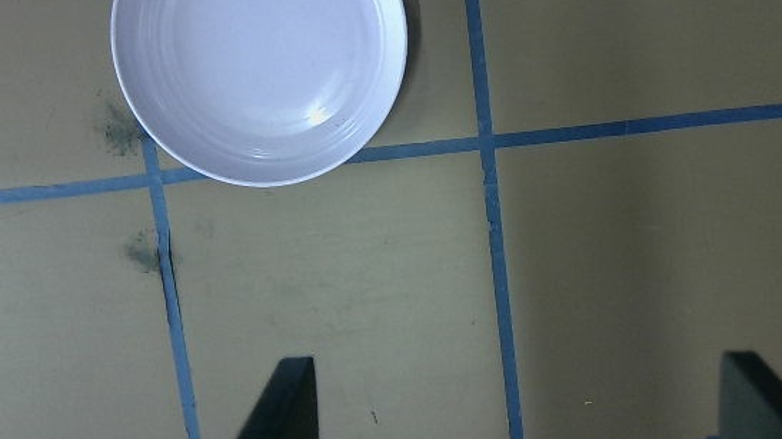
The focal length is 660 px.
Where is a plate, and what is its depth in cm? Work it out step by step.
Pixel: (259, 23)
Endpoints: (110, 35), (405, 35)
Size in pixels = 405 - 110 = 295 px
Real size ~ 19.8 cm
Depth = focal length * real size / size in pixels = 660 * 19.8 / 295 = 44.3 cm
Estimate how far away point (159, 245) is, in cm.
48.3
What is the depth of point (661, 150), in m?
0.464
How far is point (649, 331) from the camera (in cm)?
47.7
